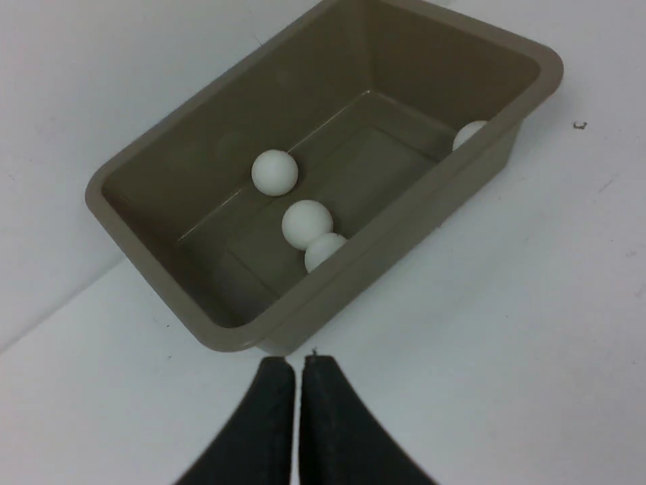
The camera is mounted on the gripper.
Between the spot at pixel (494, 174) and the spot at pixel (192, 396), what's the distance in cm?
28.3 centimetres.
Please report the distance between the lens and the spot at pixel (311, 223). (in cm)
45.7 centimetres.
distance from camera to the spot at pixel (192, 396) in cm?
43.7 centimetres.
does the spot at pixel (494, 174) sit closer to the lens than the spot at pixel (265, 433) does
No.
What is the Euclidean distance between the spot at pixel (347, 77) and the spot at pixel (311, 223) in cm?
17.2 centimetres.
